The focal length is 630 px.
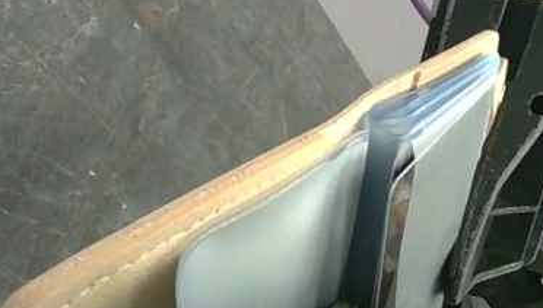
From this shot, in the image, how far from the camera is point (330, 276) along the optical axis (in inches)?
5.11

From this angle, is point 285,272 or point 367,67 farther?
point 367,67

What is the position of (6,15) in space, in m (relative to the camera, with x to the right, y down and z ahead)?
(-0.131, -0.069, 0.372)

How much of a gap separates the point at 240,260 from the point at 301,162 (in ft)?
0.07

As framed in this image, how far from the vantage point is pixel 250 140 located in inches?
19.37

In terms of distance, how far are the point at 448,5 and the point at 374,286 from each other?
0.474 feet

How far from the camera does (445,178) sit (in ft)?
0.49

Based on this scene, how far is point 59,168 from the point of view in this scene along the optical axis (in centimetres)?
35.3

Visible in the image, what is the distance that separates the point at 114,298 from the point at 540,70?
177 millimetres

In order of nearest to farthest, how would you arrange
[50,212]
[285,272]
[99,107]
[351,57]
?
1. [285,272]
2. [50,212]
3. [99,107]
4. [351,57]

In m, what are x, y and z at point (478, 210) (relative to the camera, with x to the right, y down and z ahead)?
(0.063, 0.017, 0.187)

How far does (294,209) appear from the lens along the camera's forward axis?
11.2 centimetres

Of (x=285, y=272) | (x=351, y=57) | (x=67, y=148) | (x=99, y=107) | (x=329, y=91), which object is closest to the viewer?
(x=285, y=272)

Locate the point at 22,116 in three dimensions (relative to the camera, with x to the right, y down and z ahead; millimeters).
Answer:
(-119, -17, 352)

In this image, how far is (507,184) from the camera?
230mm

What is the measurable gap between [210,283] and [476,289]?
383 millimetres

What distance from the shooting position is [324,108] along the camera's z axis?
0.61 m

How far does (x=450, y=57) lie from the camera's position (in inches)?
6.02

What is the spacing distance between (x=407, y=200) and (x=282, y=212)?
3.5cm

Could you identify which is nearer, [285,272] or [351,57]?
[285,272]

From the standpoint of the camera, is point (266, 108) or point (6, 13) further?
point (266, 108)

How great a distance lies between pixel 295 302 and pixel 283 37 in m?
0.49

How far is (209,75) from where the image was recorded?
486 mm
